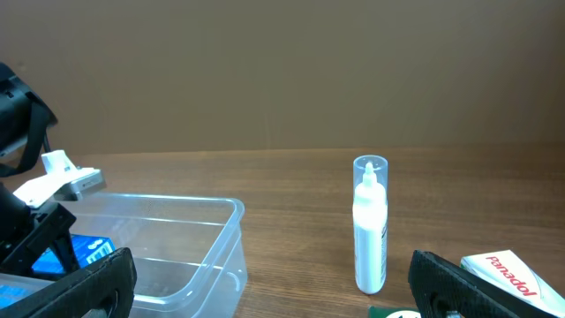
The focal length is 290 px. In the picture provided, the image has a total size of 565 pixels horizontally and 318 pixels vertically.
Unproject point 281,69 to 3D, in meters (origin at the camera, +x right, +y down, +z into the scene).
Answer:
(0.003, -0.181, 0.585)

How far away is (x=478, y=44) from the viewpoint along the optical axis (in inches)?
19.20

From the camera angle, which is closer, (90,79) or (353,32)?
(353,32)

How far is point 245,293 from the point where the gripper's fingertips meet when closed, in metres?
0.252

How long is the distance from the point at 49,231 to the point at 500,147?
69.8 cm

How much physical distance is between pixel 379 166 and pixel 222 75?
46.1 cm

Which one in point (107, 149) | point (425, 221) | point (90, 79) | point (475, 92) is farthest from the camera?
point (107, 149)

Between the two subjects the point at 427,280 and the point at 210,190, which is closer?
the point at 427,280

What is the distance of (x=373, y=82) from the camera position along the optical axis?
55.6cm

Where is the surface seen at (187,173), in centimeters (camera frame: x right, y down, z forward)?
(-19.8, 3.4, 61.5)

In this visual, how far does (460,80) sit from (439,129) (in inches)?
3.84

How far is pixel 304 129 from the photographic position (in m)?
0.634

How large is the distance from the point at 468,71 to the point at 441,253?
35.5 centimetres

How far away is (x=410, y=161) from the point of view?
0.537 metres

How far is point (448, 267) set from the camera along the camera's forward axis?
0.078 m

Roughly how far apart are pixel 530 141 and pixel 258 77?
0.545m

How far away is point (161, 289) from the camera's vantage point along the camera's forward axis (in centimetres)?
33.3

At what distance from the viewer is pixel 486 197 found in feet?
1.354

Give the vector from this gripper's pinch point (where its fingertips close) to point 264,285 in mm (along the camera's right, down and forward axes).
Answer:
(-17, 109, 226)

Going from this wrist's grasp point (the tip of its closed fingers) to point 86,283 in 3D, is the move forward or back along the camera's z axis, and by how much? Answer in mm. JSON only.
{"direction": "back", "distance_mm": 25}

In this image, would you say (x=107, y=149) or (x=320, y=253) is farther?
(x=107, y=149)

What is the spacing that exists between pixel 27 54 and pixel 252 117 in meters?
0.604

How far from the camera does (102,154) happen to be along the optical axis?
802mm

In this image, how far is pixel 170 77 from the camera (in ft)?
2.140

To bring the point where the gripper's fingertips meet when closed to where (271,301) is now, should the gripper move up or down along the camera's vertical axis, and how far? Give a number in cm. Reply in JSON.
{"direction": "down", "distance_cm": 11.7}

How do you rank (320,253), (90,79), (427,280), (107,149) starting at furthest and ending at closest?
(107,149)
(90,79)
(320,253)
(427,280)

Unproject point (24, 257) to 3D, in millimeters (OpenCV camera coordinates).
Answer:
(-225, 88, 250)
